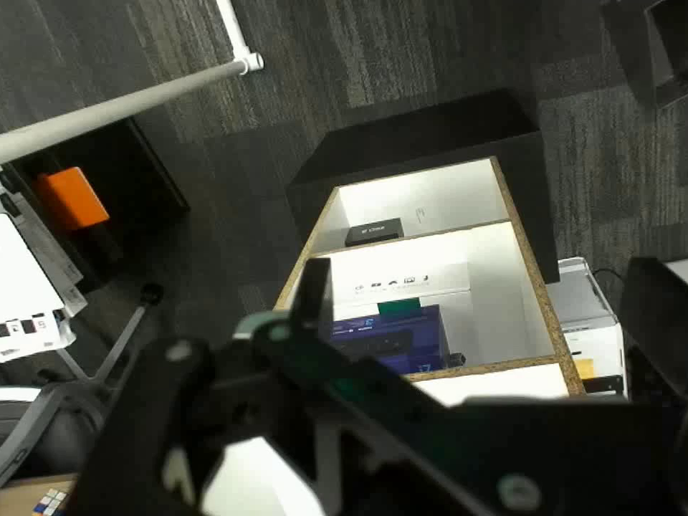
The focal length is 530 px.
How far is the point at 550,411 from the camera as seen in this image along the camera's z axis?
0.09 meters

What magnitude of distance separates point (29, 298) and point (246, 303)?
85.5cm

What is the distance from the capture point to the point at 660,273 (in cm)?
13.8

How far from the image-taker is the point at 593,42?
136.9 centimetres

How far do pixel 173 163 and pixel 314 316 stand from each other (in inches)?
66.78

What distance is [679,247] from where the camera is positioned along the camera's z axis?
1593 mm

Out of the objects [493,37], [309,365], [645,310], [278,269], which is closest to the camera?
[309,365]

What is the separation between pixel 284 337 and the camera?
11.1 centimetres

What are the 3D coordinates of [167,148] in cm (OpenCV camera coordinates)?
(-54.4, -33.9, 168.6)

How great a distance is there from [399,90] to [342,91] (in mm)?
163

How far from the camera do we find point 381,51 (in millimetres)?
1461

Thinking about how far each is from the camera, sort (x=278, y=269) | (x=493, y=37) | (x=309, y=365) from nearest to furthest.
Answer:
(x=309, y=365)
(x=493, y=37)
(x=278, y=269)

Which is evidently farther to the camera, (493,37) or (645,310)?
(493,37)

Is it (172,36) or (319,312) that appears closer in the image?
(319,312)

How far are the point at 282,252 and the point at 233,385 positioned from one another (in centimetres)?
169.7

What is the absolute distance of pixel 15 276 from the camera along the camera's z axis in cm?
108.7

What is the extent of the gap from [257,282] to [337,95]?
2.313 feet

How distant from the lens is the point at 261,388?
11.3 cm

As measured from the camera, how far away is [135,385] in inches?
3.81

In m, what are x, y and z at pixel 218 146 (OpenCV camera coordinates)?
(-0.384, -0.343, 1.659)

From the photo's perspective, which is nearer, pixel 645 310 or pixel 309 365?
pixel 309 365

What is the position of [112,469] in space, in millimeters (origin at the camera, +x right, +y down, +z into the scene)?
(-33, 30, 78)

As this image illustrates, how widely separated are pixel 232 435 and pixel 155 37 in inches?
64.05
